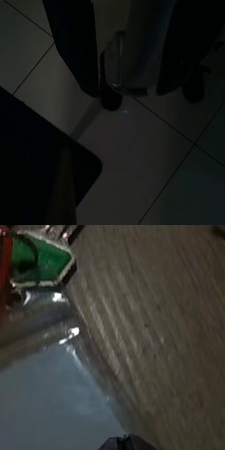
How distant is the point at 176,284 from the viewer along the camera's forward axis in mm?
152

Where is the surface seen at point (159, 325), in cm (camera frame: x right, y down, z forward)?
(1.4, -0.3, 14.4)

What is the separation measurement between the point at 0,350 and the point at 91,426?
3.6 cm

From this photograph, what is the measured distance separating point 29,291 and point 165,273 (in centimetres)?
4.4

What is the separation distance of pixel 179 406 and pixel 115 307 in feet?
0.124

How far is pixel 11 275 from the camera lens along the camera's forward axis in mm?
150

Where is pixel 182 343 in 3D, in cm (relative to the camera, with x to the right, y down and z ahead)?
(2.1, 0.2, 14.1)

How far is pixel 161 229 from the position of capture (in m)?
0.164

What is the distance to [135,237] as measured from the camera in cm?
16.3

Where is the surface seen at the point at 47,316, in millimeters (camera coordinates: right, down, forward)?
(-20, -6, 145)

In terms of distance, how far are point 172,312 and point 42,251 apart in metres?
0.047

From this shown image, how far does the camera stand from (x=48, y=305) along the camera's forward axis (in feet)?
0.481

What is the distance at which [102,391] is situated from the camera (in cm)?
13.2

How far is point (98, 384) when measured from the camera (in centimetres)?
13.3

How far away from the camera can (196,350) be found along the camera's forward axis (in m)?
0.139

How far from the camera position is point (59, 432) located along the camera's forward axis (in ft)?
0.407

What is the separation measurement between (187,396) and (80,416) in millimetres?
31

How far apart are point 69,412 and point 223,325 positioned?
54 millimetres
